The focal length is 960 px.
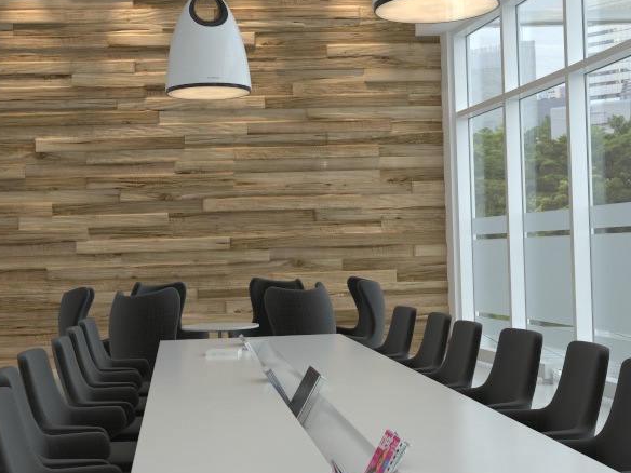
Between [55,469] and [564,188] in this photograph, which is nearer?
[55,469]

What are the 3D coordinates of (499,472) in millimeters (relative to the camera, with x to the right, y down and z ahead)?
(572, 734, 2994)

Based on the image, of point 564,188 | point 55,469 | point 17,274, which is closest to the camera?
point 55,469

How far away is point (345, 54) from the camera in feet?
42.1

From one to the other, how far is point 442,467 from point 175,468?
0.88 metres

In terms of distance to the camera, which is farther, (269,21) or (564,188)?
(269,21)

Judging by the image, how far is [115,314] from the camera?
27.7ft

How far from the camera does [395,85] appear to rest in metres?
12.9

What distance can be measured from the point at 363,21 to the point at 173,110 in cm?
282

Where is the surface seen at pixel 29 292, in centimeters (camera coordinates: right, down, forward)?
(-372, 72, 1236)

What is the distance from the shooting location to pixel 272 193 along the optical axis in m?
12.7

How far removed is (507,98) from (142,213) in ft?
16.0

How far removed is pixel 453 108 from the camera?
12.8 m

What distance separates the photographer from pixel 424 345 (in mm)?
6982

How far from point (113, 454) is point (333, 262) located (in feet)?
26.8

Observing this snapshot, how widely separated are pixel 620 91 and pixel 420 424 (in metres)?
6.04

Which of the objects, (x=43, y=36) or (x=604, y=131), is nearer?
(x=604, y=131)

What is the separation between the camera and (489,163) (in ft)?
39.6

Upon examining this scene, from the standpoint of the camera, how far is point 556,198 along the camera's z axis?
10324 millimetres

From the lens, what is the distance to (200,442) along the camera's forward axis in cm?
358

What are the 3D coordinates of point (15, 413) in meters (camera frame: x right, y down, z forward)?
(-1.13, 0.66, 3.56)

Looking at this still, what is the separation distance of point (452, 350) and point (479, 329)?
1.36ft

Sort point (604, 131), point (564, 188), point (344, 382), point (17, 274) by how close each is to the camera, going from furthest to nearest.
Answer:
point (17, 274), point (564, 188), point (604, 131), point (344, 382)
